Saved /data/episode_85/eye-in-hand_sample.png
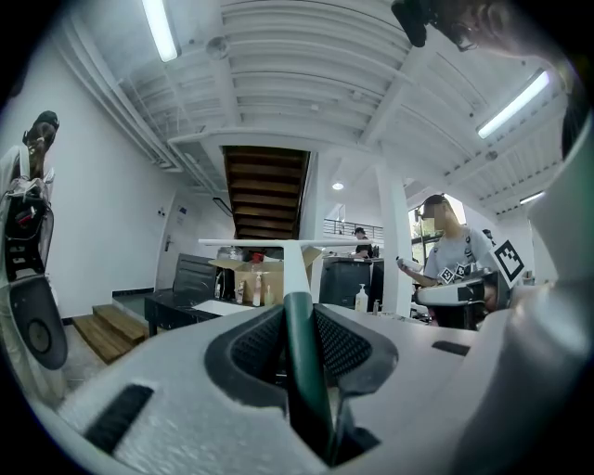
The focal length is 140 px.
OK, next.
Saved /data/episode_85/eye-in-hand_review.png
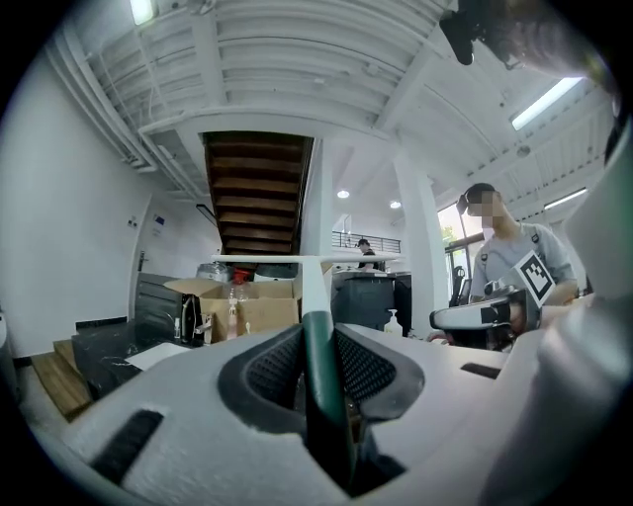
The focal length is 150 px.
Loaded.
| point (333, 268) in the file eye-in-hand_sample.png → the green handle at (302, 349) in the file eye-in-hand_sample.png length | 1.52 meters. |
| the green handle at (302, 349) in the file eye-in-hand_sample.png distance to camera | 0.07 meters. |
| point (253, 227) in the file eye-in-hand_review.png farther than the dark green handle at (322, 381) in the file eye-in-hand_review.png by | 2.30 meters. |
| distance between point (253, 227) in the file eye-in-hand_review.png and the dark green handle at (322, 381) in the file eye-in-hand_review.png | 2.57 meters. |
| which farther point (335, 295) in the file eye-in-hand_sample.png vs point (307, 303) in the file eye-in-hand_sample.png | Point (335, 295) in the file eye-in-hand_sample.png. |
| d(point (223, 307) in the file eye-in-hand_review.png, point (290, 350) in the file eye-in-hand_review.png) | 0.77 meters. |
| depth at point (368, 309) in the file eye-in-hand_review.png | 1.14 meters. |
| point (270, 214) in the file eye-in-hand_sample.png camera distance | 2.64 meters. |
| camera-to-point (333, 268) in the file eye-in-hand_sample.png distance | 1.51 meters. |
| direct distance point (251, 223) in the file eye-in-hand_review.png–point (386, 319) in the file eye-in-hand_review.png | 2.16 meters. |
